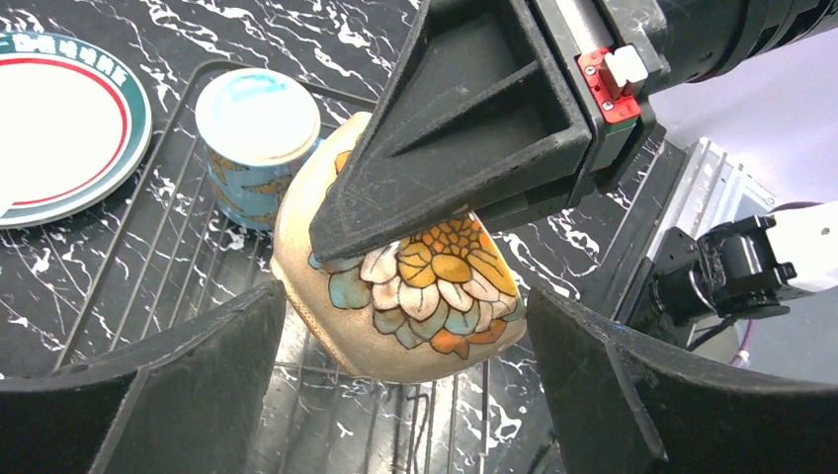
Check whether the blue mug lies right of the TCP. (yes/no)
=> no
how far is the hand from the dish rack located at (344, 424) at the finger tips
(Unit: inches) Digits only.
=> 10.2
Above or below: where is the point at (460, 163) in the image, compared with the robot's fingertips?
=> above
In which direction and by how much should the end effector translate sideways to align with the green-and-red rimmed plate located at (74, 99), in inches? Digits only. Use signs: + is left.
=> 12.3
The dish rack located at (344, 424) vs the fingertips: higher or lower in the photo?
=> lower
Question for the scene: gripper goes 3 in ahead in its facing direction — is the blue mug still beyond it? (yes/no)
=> yes
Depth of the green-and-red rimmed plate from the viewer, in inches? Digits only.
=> 15.5
